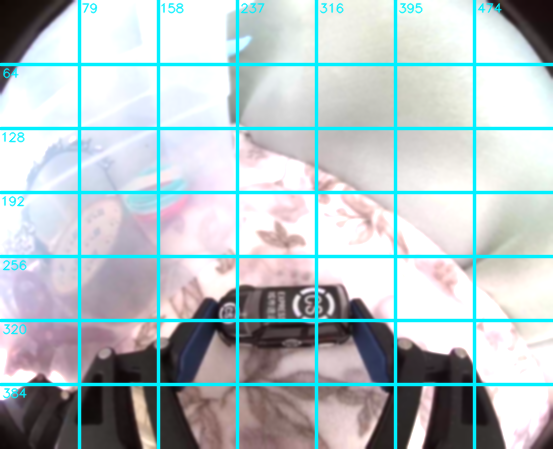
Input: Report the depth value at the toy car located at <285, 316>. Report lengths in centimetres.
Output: approximately 8.9 centimeters
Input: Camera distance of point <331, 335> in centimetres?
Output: approximately 9.1 centimeters
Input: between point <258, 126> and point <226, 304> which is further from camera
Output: point <258, 126>
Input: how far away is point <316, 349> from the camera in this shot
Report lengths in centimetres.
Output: approximately 11.0 centimeters
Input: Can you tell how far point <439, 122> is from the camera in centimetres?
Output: approximately 7.9 centimeters
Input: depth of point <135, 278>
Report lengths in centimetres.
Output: approximately 9.9 centimeters
